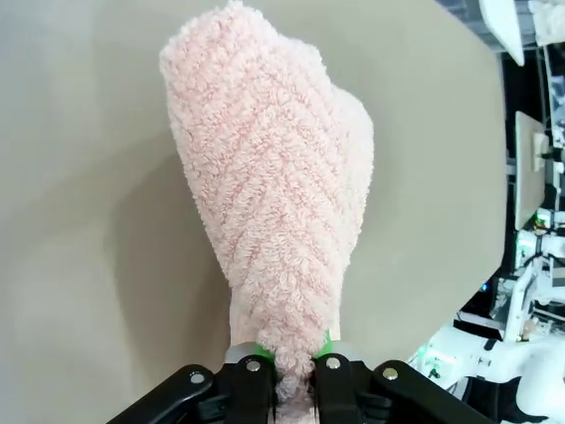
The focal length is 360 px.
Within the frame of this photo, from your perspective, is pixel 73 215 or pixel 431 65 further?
pixel 431 65

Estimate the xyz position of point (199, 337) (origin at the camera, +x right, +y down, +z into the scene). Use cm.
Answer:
(-6.5, 9.8, 26.6)

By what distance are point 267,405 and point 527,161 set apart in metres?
2.022

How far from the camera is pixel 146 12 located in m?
0.214

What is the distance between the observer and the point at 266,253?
11.8 cm

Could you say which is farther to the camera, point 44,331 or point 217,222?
point 44,331

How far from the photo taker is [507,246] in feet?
5.243

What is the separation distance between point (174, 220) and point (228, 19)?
0.165 metres

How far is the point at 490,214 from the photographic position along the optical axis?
30.33 inches

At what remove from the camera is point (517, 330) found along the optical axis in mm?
1812

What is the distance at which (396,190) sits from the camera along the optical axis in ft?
1.459

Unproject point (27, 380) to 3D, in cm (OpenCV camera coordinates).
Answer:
(-16.8, 10.7, 17.5)

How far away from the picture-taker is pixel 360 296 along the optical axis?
0.409 metres

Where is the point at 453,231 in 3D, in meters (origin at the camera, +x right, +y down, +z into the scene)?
(0.304, 0.033, 0.596)

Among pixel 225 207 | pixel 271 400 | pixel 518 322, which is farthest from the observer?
pixel 518 322

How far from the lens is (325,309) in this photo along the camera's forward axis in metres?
0.121

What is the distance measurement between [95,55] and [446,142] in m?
0.525

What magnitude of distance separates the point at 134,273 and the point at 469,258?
2.174 feet

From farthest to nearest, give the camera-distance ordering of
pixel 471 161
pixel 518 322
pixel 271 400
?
pixel 518 322, pixel 471 161, pixel 271 400

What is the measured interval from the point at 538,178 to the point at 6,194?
2.504m

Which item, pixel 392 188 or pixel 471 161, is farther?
pixel 471 161

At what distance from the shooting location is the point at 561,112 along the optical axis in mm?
2793

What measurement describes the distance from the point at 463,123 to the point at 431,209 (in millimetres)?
211
